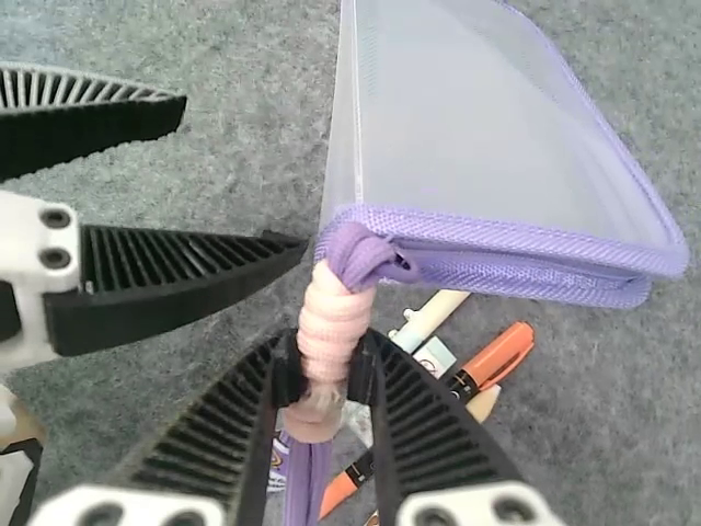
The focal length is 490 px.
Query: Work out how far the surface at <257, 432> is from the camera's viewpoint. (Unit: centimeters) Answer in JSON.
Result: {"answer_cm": 9.4}
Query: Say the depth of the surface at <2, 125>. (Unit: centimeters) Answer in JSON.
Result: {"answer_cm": 12.5}
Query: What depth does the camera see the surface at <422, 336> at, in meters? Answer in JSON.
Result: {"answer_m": 0.244}
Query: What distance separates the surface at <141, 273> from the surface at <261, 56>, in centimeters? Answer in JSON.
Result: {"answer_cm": 21.6}
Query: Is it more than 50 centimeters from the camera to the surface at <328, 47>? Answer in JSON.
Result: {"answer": false}
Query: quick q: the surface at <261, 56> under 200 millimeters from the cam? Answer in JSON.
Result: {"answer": false}
